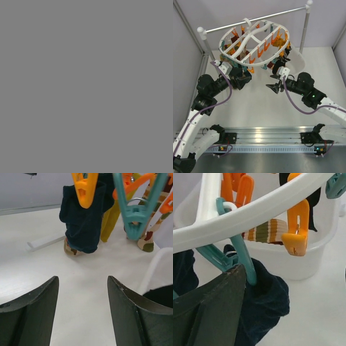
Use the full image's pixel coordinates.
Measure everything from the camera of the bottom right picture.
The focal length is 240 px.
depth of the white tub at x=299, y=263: 19 inches
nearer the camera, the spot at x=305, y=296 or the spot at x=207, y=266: The spot at x=305, y=296
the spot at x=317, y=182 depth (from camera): 5 inches
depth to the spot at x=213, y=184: 6 inches
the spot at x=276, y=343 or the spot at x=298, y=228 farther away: The spot at x=276, y=343
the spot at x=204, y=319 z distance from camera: 4 inches
